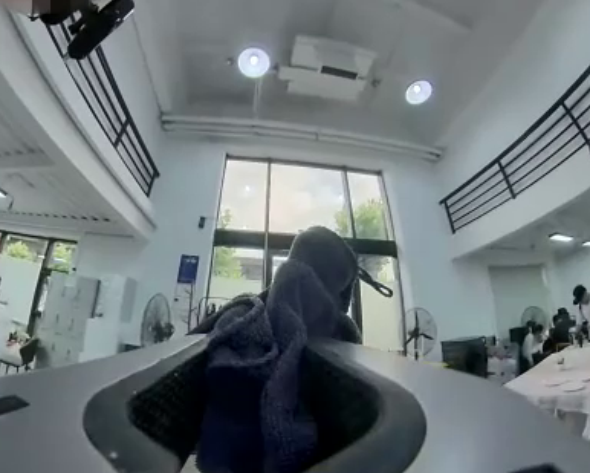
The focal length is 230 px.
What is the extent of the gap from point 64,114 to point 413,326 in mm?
5213

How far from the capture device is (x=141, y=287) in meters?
3.049

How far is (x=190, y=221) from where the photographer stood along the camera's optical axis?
11.914ft

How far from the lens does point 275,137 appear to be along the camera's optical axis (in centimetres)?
444.5

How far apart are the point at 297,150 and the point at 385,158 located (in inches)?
83.01

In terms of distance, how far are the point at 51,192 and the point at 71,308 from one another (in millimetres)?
1733

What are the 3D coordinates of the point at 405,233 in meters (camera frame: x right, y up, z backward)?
(2.189, 0.045, -4.437)

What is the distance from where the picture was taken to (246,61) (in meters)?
3.087

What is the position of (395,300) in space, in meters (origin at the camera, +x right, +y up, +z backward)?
(1.874, -1.191, -4.168)

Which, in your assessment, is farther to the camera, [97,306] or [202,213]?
[202,213]

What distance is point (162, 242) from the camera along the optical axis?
3.379m

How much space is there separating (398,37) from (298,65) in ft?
7.026

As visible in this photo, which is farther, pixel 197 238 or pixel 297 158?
pixel 297 158

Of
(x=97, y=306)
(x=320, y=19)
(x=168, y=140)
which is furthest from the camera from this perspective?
(x=168, y=140)

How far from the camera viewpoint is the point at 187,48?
10.943ft

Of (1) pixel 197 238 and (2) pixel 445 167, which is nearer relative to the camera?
(1) pixel 197 238

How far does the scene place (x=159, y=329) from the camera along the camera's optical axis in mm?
2157

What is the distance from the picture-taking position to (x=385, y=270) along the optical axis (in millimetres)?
4363

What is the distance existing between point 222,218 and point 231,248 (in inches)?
23.58

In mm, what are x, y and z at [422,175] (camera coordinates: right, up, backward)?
(3043, 1395, -5120)

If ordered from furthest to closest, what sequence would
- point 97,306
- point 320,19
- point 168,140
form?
point 168,140
point 320,19
point 97,306

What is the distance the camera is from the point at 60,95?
3.403ft

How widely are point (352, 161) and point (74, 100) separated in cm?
487.2
